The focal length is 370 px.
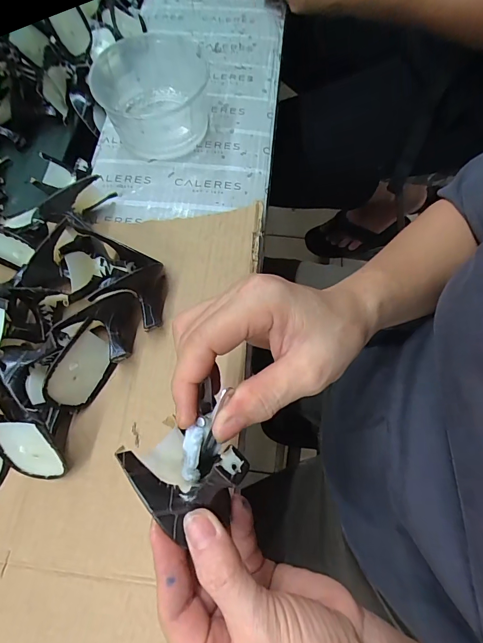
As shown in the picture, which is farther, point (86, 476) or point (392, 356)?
point (392, 356)

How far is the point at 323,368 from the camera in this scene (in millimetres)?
202

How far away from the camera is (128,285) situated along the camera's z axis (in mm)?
302

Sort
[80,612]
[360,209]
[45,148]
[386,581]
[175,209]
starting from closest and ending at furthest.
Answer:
1. [80,612]
2. [386,581]
3. [175,209]
4. [45,148]
5. [360,209]

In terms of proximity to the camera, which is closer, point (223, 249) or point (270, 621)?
point (270, 621)

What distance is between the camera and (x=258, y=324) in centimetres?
19.7

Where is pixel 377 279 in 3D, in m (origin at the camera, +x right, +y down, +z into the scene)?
(0.094, -0.029, 0.257)

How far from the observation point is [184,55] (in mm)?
403

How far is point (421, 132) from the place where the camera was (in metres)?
0.55

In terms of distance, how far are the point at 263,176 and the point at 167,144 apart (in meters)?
0.11

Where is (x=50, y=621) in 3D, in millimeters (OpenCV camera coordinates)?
(-128, 200, 250)

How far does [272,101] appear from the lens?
17.67 inches

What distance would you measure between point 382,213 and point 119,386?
74.9cm

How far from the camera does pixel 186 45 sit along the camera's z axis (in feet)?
1.29

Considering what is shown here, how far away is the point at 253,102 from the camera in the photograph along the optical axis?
0.45 m

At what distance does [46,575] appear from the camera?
0.857ft

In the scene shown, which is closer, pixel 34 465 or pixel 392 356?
pixel 34 465

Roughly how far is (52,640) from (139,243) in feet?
1.01

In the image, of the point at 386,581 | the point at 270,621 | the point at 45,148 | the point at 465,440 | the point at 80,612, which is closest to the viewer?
the point at 270,621

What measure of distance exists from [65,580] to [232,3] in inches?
28.66

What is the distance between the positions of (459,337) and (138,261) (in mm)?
243

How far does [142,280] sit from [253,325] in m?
0.14

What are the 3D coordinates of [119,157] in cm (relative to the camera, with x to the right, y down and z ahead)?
(-13.5, -18.1, 41.4)
